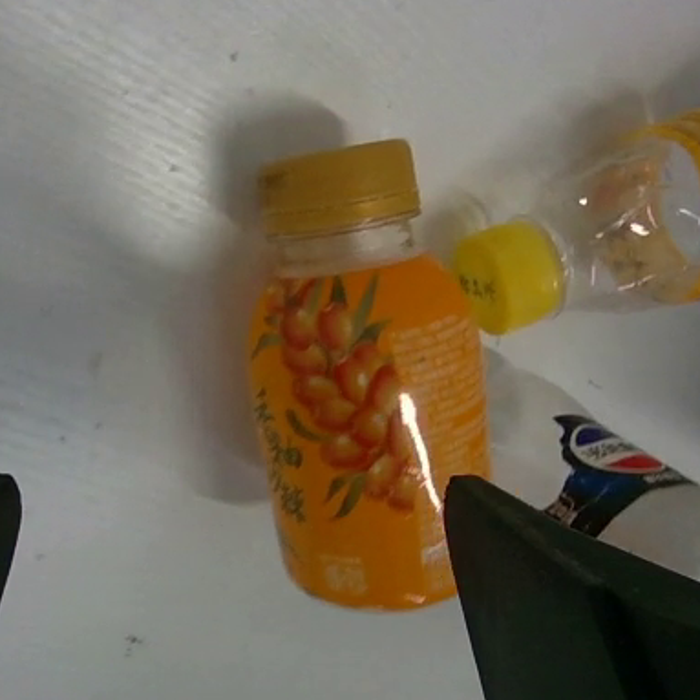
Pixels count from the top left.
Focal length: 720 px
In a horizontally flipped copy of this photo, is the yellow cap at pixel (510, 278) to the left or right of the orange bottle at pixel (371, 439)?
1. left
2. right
1
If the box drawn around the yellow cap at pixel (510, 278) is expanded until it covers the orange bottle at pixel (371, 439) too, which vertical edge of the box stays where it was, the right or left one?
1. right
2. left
1
